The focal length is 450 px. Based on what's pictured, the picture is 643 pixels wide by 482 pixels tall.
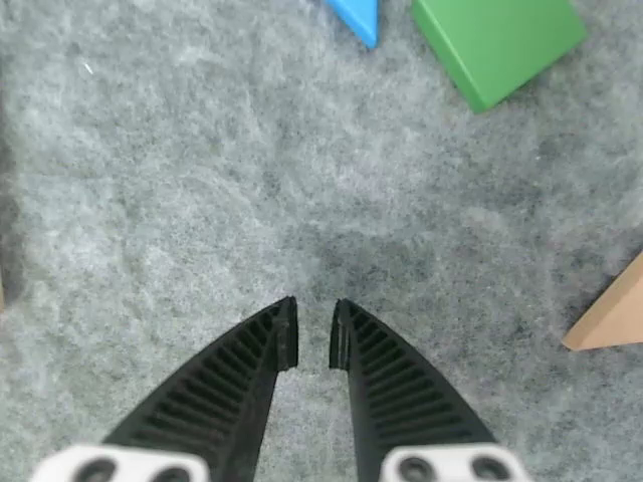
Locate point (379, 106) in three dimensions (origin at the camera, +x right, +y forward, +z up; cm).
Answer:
(1.4, 13.1, 3.9)

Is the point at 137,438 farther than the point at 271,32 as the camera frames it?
No

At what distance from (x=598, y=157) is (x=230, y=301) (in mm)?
118

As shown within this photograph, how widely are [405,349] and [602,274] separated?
0.079 metres

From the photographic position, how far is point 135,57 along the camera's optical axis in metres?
0.125

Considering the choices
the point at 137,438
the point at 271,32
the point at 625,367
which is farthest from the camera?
the point at 625,367

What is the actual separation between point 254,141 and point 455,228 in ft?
0.213

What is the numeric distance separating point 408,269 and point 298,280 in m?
0.034

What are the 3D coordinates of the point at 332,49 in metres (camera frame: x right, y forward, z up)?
(0.000, 0.127, 0.054)

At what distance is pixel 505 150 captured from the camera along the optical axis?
13.5cm

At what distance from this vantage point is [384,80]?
13.0cm

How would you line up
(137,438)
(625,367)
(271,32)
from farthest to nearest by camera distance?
1. (625,367)
2. (271,32)
3. (137,438)

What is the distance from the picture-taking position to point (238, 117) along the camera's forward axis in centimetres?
12.8

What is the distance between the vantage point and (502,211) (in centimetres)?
13.7

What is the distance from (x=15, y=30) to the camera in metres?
0.121

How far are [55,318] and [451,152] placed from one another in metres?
0.126

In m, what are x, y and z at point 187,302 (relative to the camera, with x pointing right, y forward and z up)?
(-0.043, 0.135, -0.018)

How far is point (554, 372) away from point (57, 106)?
16.8cm

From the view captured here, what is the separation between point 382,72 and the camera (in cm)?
12.9

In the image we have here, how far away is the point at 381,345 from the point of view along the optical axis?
10.7 cm

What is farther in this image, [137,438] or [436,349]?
[436,349]

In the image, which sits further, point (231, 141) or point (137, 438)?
point (231, 141)

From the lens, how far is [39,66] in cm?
12.4
